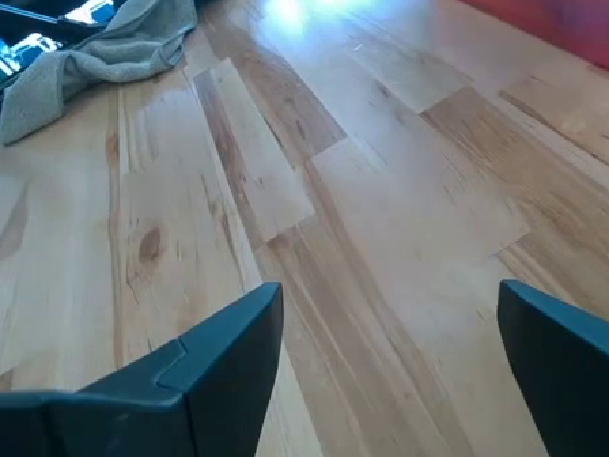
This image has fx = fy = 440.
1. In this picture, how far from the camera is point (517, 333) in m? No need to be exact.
0.09 meters.
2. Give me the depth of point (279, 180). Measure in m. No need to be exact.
0.30 meters.
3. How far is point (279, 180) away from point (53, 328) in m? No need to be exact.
0.17 meters.
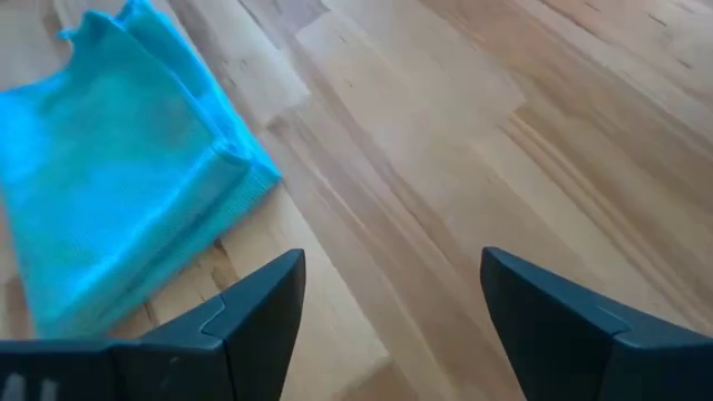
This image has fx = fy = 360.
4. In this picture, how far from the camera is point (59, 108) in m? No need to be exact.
0.25 meters.
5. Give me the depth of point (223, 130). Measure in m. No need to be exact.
0.20 meters.
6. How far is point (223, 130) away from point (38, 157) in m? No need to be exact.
0.14 meters.
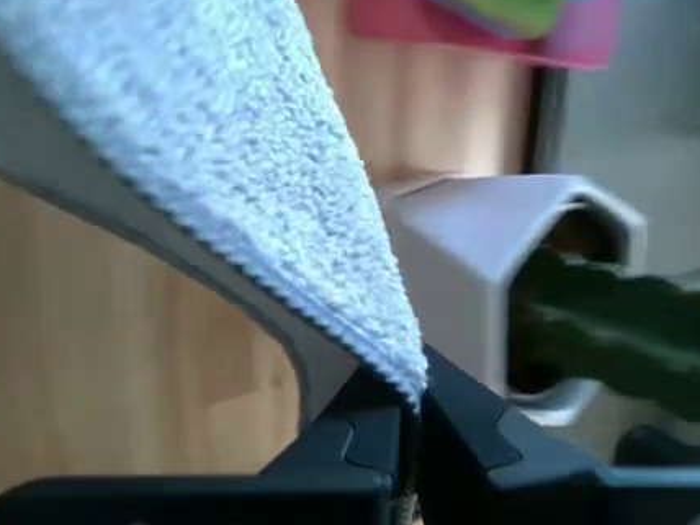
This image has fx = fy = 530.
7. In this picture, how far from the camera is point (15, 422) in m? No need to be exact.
0.26 meters.
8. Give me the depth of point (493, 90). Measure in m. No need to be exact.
0.41 meters.
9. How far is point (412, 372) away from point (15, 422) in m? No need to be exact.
0.25 meters.
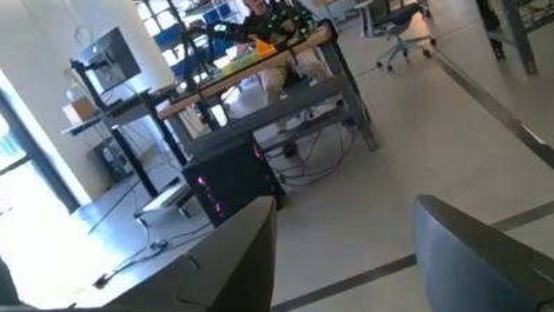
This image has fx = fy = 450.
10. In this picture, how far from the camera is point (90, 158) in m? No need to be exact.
4.95 meters.
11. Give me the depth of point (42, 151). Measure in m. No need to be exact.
4.73 meters.
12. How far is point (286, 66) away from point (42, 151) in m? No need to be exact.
2.83 meters.
